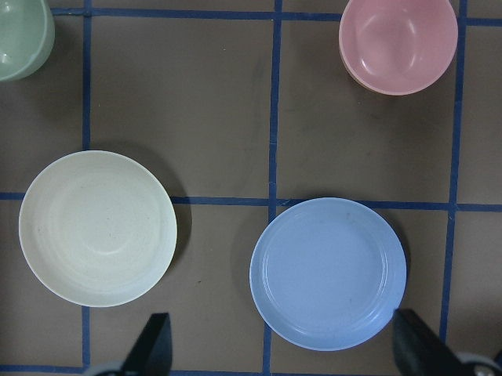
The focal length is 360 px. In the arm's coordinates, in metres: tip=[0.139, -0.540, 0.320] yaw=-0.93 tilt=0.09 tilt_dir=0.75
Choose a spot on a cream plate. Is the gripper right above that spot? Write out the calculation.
Cream plate: pixel (98, 227)
Spot straight below the gripper: (265, 231)
Error right in the image ≈ -0.223 m
Error up in the image ≈ 0.008 m
Image right, in the arm's axes = (cos(yaw), sin(yaw)) = (cos(-0.93), sin(-0.93)) = (0.598, -0.802)
Image up, in the arm's axes = (-sin(yaw), cos(yaw)) = (0.802, 0.598)
Move = error right × image right + error up × image up = -0.223 × (0.598, -0.802) + 0.008 × (0.802, 0.598) = (-0.127, 0.184) m
New position = tip + move = (0.139, -0.540) + (-0.127, 0.184) = (0.012, -0.356) m
Distance to move = √((-0.127)² + 0.184²) = 0.224 m
Lined up (within 0.02 m)? 0.224 ≥ 0.02, so no
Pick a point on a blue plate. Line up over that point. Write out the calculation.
Blue plate: pixel (329, 272)
Spot straight below the gripper: (265, 231)
Error right in the image ≈ 0.085 m
Error up in the image ≈ -0.061 m
Image right, in the arm's axes = (cos(yaw), sin(yaw)) = (cos(-0.93), sin(-0.93)) = (0.598, -0.802)
Image up, in the arm's axes = (-sin(yaw), cos(yaw)) = (0.802, 0.598)
Move = error right × image right + error up × image up = 0.085 × (0.598, -0.802) + (-0.061) × (0.802, 0.598) = (0.002, -0.105) m
New position = tip + move = (0.139, -0.540) + (0.002, -0.105) = (0.141, -0.645) m
Distance to move = √(0.002² + (-0.105)²) = 0.105 m
Lined up already (within 0.02 m)? 0.105 ≥ 0.02, so no
